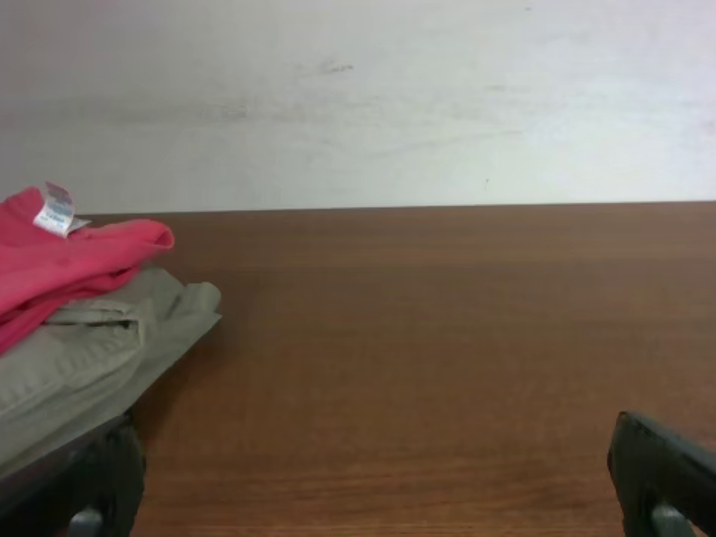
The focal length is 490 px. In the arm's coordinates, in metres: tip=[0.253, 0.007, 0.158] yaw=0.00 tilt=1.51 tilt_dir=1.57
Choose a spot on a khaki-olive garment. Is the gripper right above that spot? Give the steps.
Khaki-olive garment: at (66, 373)
Going straight down, the gripper lands: below the picture
Offset right in the picture ≈ -0.178 m
Offset up in the picture ≈ 0.140 m
Picture right, in the arm's axes = (cos(yaw), sin(yaw)) = (cos(0.00), sin(0.00)) = (1.000, 0.000)
Picture up, in the arm's axes = (-sin(yaw), cos(yaw)) = (0.000, 1.000)
Move = offset right * picture right + offset up * picture up = -0.178 * (1.000, 0.000) + 0.140 * (0.000, 1.000) = (-0.178, 0.140) m
New position = tip + move = (0.253, 0.007) + (-0.178, 0.140) = (0.075, 0.147) m
Length of the move = sqrt((-0.178)^2 + 0.140^2) = 0.226 m
Lined up (within 0.02 m)? 0.226 >= 0.02, so no
